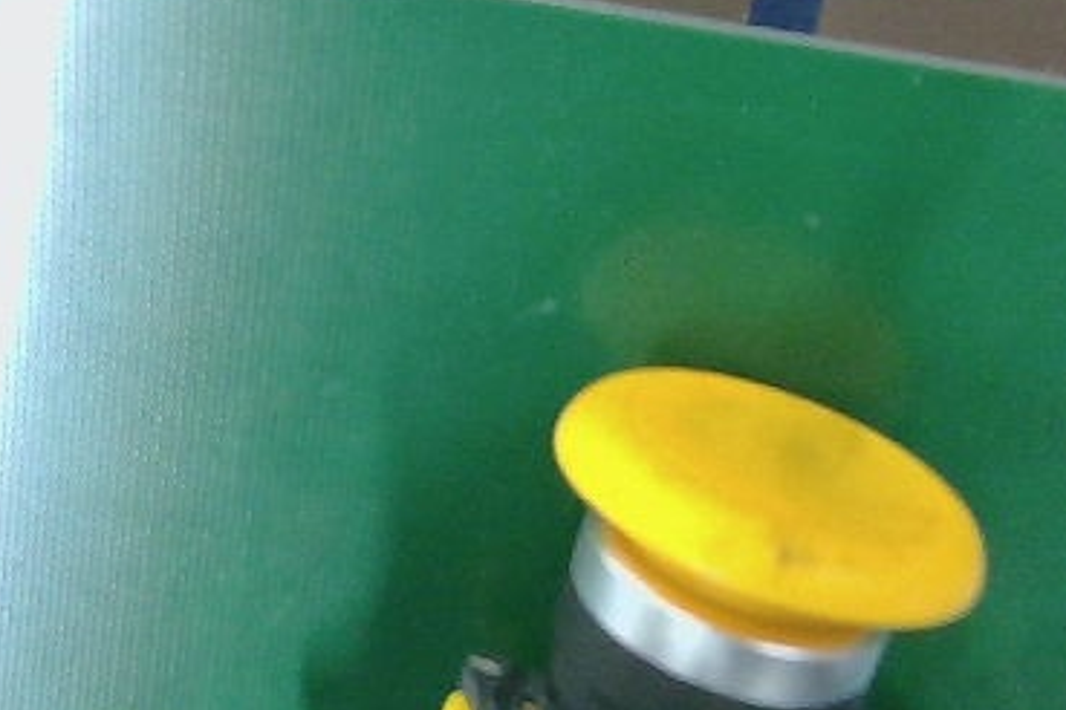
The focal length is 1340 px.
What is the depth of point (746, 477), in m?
0.128
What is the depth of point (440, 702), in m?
0.152
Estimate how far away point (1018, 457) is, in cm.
13.8
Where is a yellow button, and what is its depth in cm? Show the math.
Location: (767, 512)
Edges: (565, 413), (960, 610)
Apparent span = sqrt((960 - 565)^2 + (610 - 413)^2) = 441 px
Physical span ≈ 4.2 cm
Depth = focal length * physical span / apparent span = 1340 * 4.2 / 441 = 12.8 cm
